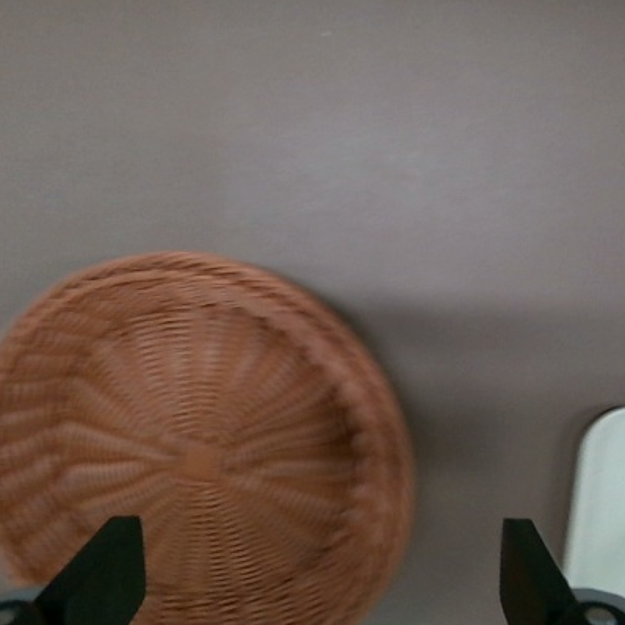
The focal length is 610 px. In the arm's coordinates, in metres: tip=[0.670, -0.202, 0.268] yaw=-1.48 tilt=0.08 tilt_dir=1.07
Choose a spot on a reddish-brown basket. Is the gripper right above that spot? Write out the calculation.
Reddish-brown basket: pixel (188, 456)
Spot straight below the gripper: (372, 377)
Gap right in the picture ≈ -0.135 m
Gap up in the picture ≈ -0.068 m
Picture right, in the arm's axes = (cos(yaw), sin(yaw)) = (cos(-1.48), sin(-1.48)) = (0.091, -0.996)
Picture up, in the arm's axes = (-sin(yaw), cos(yaw)) = (0.996, 0.091)
Move = gap right * picture right + gap up * picture up = -0.135 * (0.091, -0.996) + (-0.068) * (0.996, 0.091) = (-0.080, 0.128) m
New position = tip + move = (0.670, -0.202) + (-0.080, 0.128) = (0.590, -0.074) m
Length of the move = sqrt((-0.080)^2 + 0.128^2) = 0.151 m
Lined up (within 0.02 m)? 0.151 >= 0.02, so no
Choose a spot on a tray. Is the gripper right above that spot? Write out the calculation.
Tray: pixel (619, 483)
Spot straight below the gripper: (372, 377)
Gap right in the picture ≈ 0.171 m
Gap up in the picture ≈ -0.088 m
Picture right, in the arm's axes = (cos(yaw), sin(yaw)) = (cos(-1.48), sin(-1.48)) = (0.091, -0.996)
Picture up, in the arm's axes = (-sin(yaw), cos(yaw)) = (0.996, 0.091)
Move = gap right * picture right + gap up * picture up = 0.171 * (0.091, -0.996) + (-0.088) * (0.996, 0.091) = (-0.072, -0.178) m
New position = tip + move = (0.670, -0.202) + (-0.072, -0.178) = (0.598, -0.380) m
Length of the move = sqrt((-0.072)^2 + (-0.178)^2) = 0.192 m
Lined up (within 0.02 m)? 0.192 >= 0.02, so no
